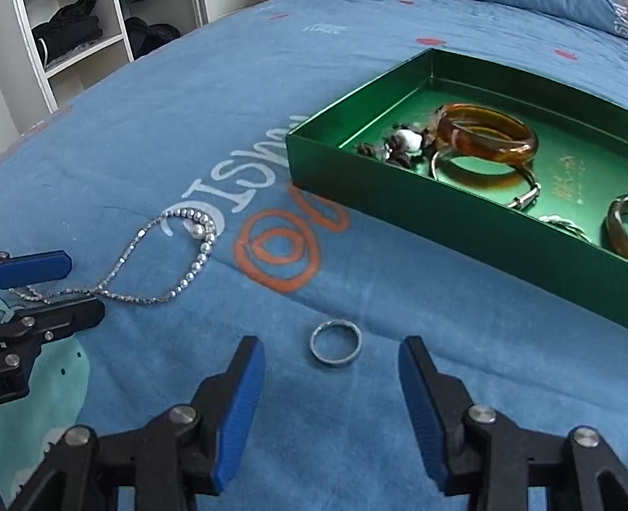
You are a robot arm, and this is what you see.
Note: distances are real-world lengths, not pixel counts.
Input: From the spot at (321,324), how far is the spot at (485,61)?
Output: 0.288 m
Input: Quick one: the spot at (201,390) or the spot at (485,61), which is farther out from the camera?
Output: The spot at (485,61)
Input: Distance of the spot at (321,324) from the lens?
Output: 0.150 m
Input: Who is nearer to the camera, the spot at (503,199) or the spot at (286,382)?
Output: The spot at (286,382)
